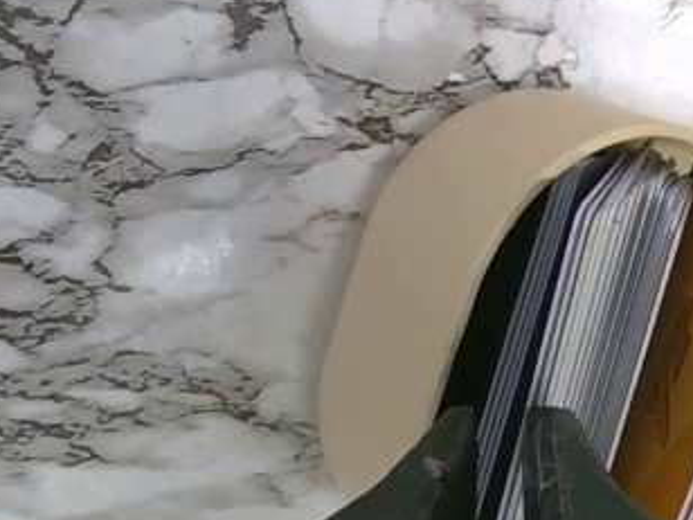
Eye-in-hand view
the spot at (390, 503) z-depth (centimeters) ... 10
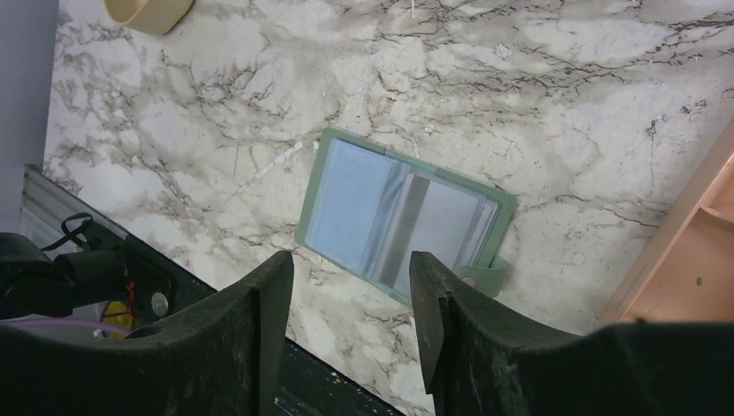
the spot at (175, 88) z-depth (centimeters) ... 41
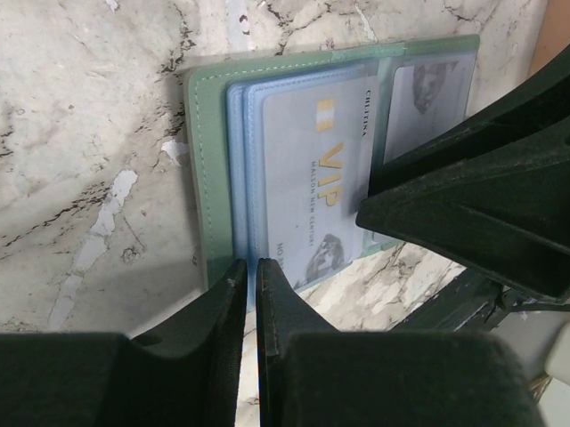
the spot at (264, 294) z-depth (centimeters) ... 10
